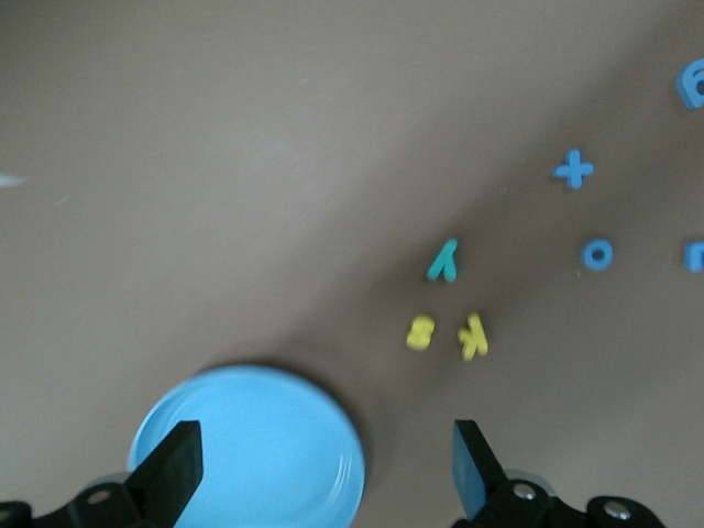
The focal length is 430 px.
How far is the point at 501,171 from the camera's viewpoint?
1.131ft

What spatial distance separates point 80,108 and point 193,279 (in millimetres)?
157

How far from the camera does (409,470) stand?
0.39 metres

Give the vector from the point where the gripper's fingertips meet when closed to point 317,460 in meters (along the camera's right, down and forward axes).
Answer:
(-0.023, 0.108, 0.212)

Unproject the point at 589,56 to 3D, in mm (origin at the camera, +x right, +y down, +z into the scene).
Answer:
(183, -166, 330)

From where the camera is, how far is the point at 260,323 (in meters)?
0.36

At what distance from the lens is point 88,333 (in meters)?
0.36

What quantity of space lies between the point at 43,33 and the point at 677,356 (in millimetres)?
584

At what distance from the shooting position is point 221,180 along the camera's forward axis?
0.34 meters

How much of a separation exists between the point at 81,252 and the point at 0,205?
7.1 centimetres

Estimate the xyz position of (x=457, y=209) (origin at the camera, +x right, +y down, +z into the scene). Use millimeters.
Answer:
(83, -49, 349)

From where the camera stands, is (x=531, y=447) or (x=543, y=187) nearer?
(x=543, y=187)

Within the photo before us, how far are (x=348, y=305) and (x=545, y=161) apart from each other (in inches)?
7.86

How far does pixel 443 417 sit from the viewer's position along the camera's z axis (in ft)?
1.25

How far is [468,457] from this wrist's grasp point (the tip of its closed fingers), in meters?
0.06

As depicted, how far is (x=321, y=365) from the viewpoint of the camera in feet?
1.21

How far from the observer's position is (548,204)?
0.35m

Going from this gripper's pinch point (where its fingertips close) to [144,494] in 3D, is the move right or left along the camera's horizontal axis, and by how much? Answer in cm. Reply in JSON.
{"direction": "left", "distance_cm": 4.6}

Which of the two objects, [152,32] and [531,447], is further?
[531,447]

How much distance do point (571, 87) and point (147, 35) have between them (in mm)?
330

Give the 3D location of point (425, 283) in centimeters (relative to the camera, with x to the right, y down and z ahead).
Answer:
(5.9, 1.2, 36.0)

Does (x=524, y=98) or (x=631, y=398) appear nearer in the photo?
(x=524, y=98)

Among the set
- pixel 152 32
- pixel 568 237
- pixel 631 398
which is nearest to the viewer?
pixel 152 32

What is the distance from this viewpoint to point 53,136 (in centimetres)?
33.0

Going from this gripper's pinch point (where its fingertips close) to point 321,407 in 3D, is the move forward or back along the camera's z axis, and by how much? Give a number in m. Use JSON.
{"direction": "forward", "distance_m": 0.195}

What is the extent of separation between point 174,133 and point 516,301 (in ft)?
1.02

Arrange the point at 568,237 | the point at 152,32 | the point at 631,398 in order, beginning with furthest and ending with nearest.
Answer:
the point at 631,398, the point at 568,237, the point at 152,32
